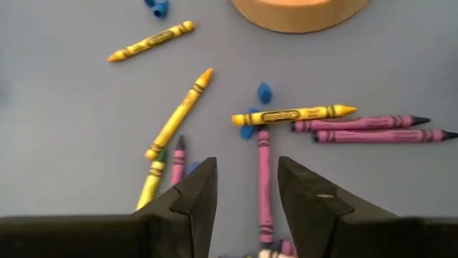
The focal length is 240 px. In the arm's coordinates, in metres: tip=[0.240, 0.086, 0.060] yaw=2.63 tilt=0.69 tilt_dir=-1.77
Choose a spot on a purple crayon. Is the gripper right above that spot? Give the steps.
Purple crayon: pixel (264, 180)
Where the gripper would land: (265, 180)
Offset right in the image ≈ -0.001 m
Offset up in the image ≈ 0.000 m
Image right, in the arm's axes = (cos(yaw), sin(yaw)) = (cos(2.63), sin(2.63)) = (-0.872, 0.490)
Image up, in the arm's axes = (-sin(yaw), cos(yaw)) = (-0.490, -0.872)
Move = offset right * image right + offset up * image up = -0.001 * (-0.872, 0.490) + 0.000 * (-0.490, -0.872) = (0.001, 0.000) m
Target = tip + move = (0.240, 0.086) + (0.001, 0.000) = (0.241, 0.086) m
Distance to move = sqrt(0.001^2 + 0.000^2) = 0.001 m
Lined up (within 0.02 m)? 0.001 < 0.02, so yes
